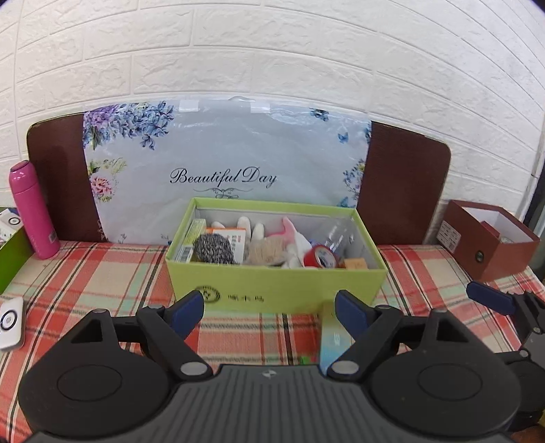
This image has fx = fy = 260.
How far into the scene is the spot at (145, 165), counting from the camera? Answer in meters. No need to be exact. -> 0.37 m
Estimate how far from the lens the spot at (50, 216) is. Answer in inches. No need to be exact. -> 15 in
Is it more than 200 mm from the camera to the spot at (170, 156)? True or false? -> True
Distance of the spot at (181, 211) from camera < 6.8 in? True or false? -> False
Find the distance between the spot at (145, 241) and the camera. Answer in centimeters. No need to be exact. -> 45 cm
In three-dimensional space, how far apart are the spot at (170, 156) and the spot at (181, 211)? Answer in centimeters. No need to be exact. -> 10 cm
